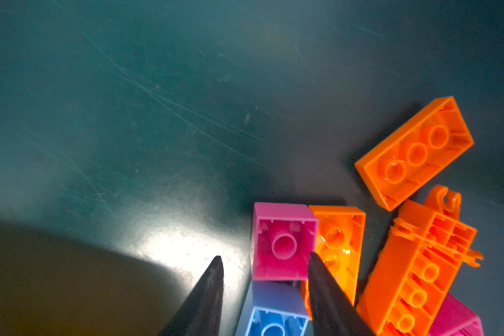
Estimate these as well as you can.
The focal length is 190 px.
**Question:** Which way should the orange brick at pixel (423, 146) slide to reach the farther side edge of the photo, left or right?
**Answer:** left

**Question:** If the light-blue plastic brick at pixel (274, 317) and the orange brick at pixel (423, 146) were both pushed rightward across the camera's view, which of the orange brick at pixel (423, 146) or the light-blue plastic brick at pixel (274, 317) would be in the lead?
**Answer:** the orange brick

**Question:** Turn the image a quarter turn counterclockwise. Which of the light-blue plastic brick at pixel (274, 317) or the magenta brick at pixel (284, 234) would then be further left?
**Answer:** the magenta brick

**Question:** In a coordinate system for this image where y increases upward, would the orange brick at pixel (423, 146) get a higher y value than the magenta brick at pixel (284, 234)?
**Answer:** yes

